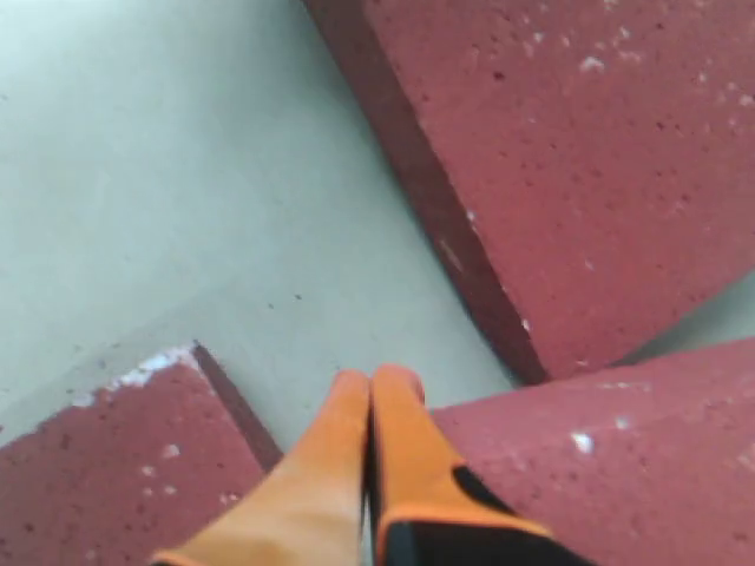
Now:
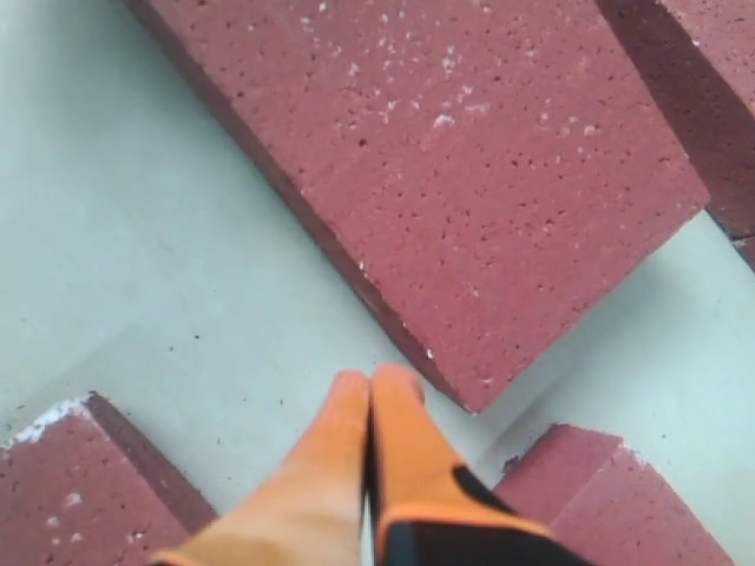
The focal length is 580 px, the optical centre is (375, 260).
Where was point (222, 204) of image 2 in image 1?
[337, 161]
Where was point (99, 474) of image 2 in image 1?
[200, 429]
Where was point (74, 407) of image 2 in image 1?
[182, 355]
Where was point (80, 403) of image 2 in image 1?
[188, 352]
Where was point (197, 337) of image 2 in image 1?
[297, 297]
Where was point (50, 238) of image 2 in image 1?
[162, 177]
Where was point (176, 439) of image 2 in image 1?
[266, 399]
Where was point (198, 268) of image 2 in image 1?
[306, 225]
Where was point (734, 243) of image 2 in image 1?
out of view
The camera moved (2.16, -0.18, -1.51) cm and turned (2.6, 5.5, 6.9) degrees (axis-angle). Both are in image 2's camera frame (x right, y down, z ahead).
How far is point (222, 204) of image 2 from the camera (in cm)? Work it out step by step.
Same point in image 1: (337, 161)
Lens distortion: small
Without the rotation = (337, 161) rotated by (-2.6, -5.5, -6.9) degrees = (271, 195)
Shift in x = 271 − 222 = 49 px
Pixels from centre = 271 − 375 = -104 px
Depth = (focal length × move right − pixels from centre × move ahead) ÷ shift = (580 × 2.16 − (-104) × (-1.51)) ÷ 49 = (1252.8 − 157.04) ÷ 49 = 1095.76 ÷ 49 = 22.4 cm
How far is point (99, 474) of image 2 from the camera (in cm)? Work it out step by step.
Same point in image 1: (200, 429)
Lens distortion: small
Without the rotation = (200, 429) rotated by (-2.6, -5.5, -6.9) degrees = (159, 488)
Shift in x = 159 − 99 = 60 px
Pixels from centre = 159 − 375 = -216 px
Depth = (focal length × move right − pixels from centre × move ahead) ÷ shift = (580 × 2.16 − (-216) × (-1.51)) ÷ 60 = (1252.8 − 326.16) ÷ 60 = 926.64 ÷ 60 = 15.4 cm
